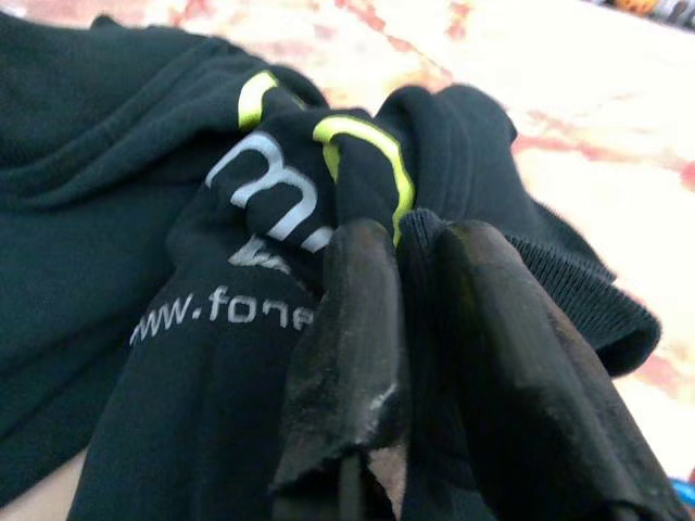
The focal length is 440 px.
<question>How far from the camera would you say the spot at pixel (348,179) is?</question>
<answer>10.1cm.</answer>
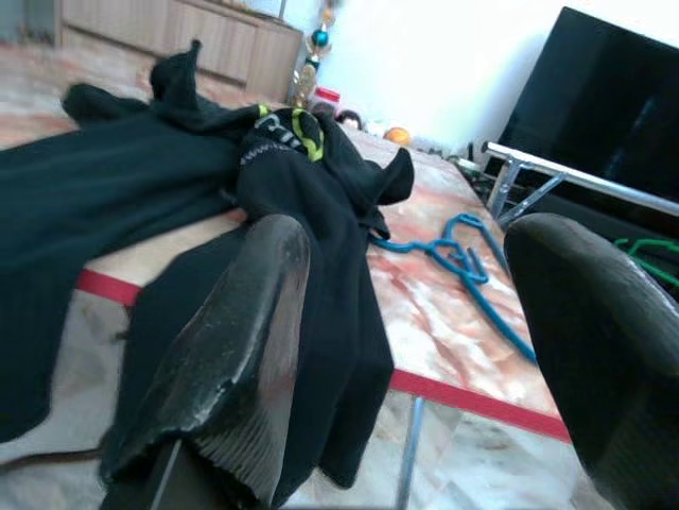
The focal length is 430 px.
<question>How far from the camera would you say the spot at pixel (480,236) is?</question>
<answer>59.9cm.</answer>
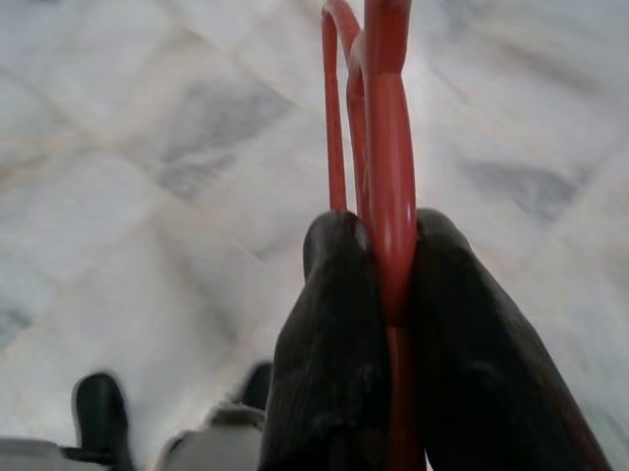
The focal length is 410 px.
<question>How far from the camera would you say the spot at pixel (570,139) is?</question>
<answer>76.0cm.</answer>
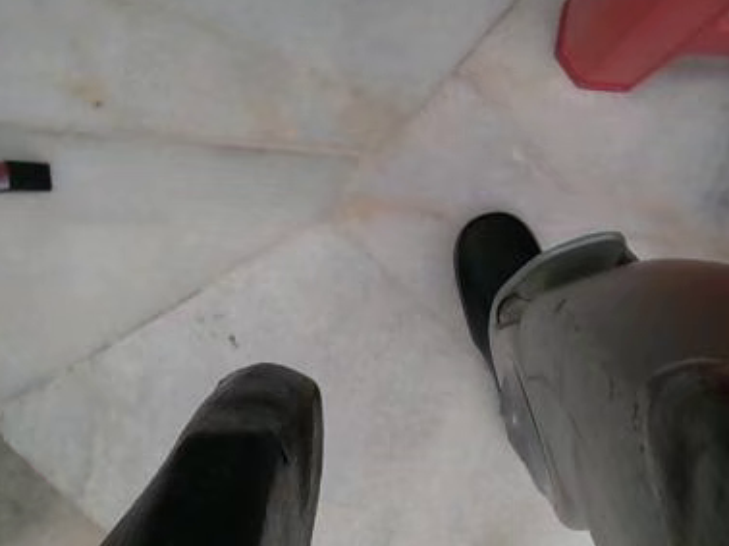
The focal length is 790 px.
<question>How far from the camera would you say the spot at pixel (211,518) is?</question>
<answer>6.5cm.</answer>
